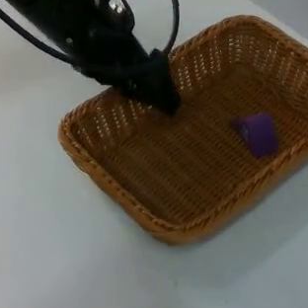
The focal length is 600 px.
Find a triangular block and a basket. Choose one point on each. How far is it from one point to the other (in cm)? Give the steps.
Triangular block: at (258, 133), depth ~ 66.3 cm
Basket: at (210, 129), depth ~ 69.8 cm
Offset across the image ~ 4.9 cm
Depth offset = 69.8 - 66.3 = 3.5 cm
Distance = sqrt(offset across the image**2 + depth offset**2) = sqrt(4.9**2 + 3.5**2) = 6.0 cm
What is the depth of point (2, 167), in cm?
66.7
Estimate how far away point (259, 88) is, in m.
0.742
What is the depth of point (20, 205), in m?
0.636
